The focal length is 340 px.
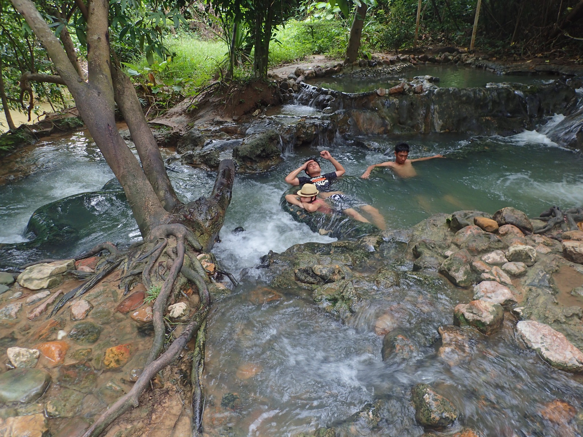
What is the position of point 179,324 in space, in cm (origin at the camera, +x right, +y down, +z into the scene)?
(-88, 83, 267)

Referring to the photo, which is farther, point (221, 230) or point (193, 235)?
point (221, 230)

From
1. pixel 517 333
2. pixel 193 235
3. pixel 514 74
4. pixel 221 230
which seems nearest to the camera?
pixel 517 333

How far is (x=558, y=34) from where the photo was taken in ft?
37.7

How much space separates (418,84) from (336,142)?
3081 millimetres

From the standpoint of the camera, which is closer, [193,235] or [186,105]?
[193,235]

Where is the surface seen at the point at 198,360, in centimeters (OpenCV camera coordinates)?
(-64, 99, 236)

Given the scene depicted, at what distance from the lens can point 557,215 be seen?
3.76m

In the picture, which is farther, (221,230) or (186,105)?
(186,105)

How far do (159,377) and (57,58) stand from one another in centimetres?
294

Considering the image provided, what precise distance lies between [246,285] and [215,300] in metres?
0.42

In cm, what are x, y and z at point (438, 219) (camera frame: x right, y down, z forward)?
(176, 1, 409)

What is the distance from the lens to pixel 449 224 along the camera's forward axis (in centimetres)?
392

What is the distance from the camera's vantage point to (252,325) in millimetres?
2771

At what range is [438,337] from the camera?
252 centimetres

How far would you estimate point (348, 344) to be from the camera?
2.59 metres

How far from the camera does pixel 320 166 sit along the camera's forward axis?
6.98 metres

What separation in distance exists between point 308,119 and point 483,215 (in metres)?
5.11

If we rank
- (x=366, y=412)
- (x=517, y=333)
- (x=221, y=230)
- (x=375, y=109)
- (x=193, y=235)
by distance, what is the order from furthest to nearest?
(x=375, y=109)
(x=221, y=230)
(x=193, y=235)
(x=517, y=333)
(x=366, y=412)

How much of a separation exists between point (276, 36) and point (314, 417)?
17715 mm

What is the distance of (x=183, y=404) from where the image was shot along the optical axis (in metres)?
2.11

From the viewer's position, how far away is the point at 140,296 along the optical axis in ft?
9.45

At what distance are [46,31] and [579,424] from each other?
475 centimetres
